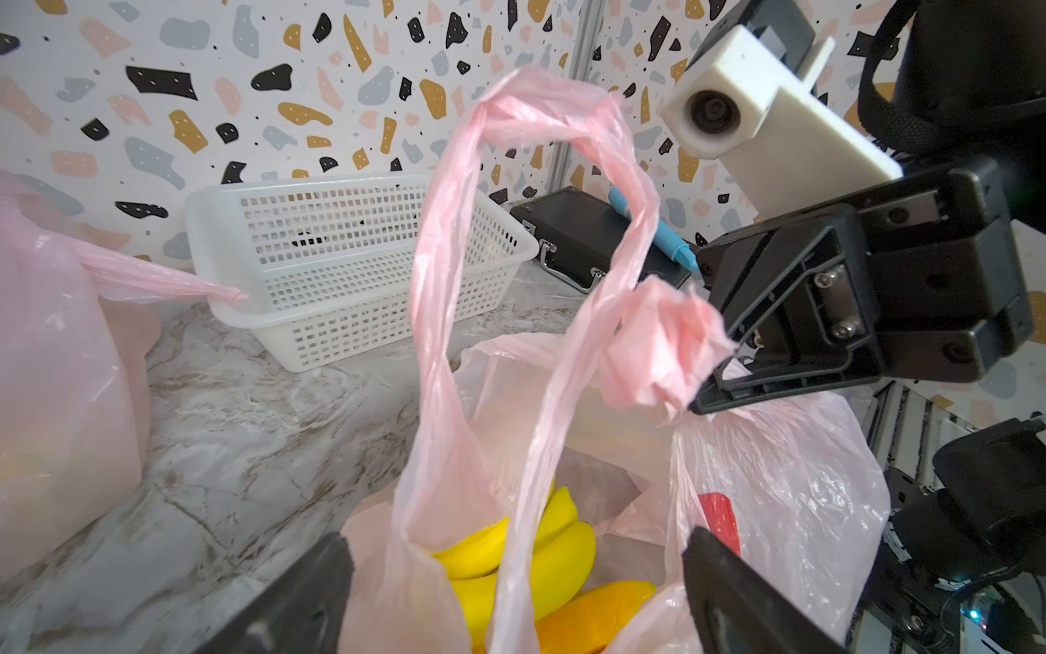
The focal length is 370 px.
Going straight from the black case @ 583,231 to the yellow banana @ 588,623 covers 51.5 cm.
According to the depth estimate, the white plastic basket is 52.0 cm from the camera.
